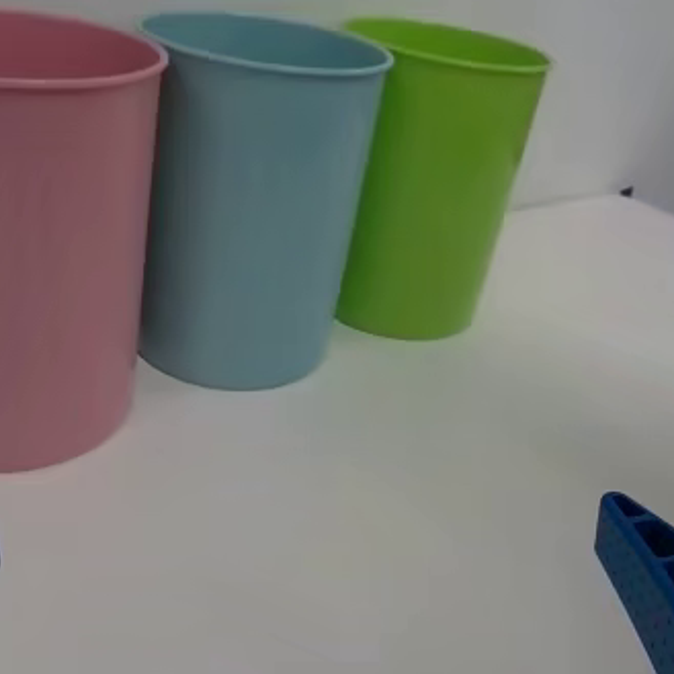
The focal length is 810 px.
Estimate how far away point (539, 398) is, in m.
0.61
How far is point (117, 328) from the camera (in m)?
0.46
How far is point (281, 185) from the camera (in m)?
0.48
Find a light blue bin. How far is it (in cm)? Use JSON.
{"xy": [261, 158], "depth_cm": 47.3}
